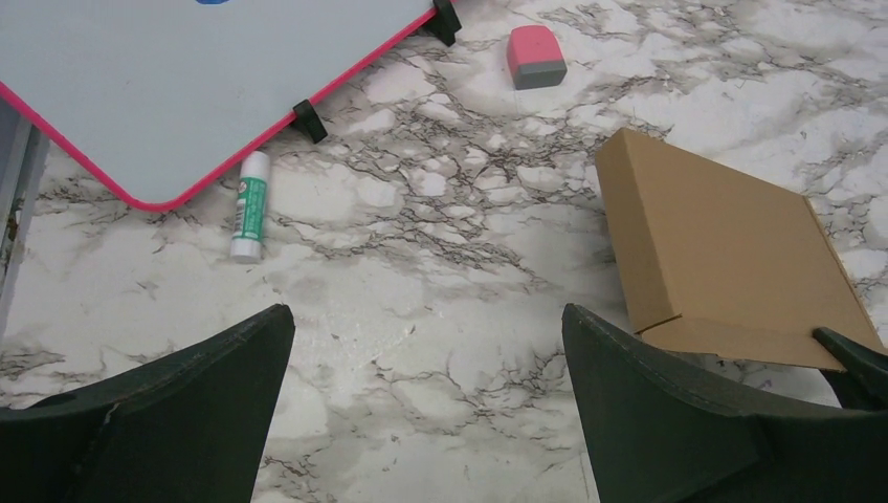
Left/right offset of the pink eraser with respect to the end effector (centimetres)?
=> right: 8.5
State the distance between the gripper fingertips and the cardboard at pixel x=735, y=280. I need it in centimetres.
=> 21.7
